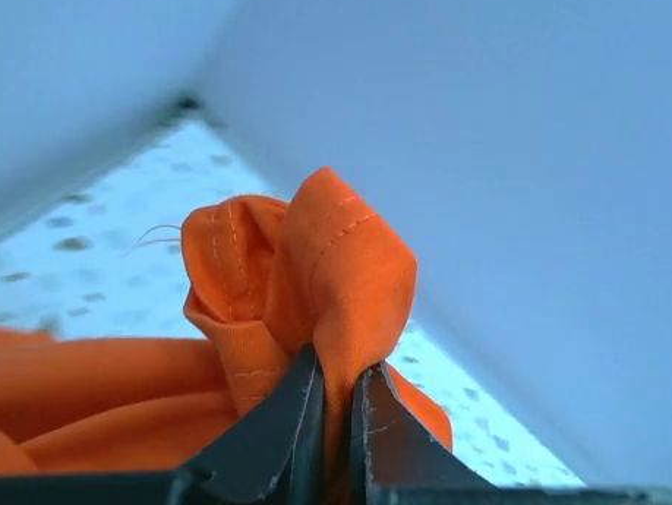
Question: Depth of the orange t-shirt @ 300,281 from the viewer? Report lengths in inches. Round it.
Answer: 5 inches

Question: Depth of the spot at 252,158 from the viewer? Report lengths in inches. Round it.
Answer: 29 inches

Question: Depth of the spot at 639,136 from the viewer? Report lengths in inches. Round it.
Answer: 22 inches

Question: Depth of the spot at 85,70 from the viewer? Report lengths in inches. Round it.
Answer: 19 inches

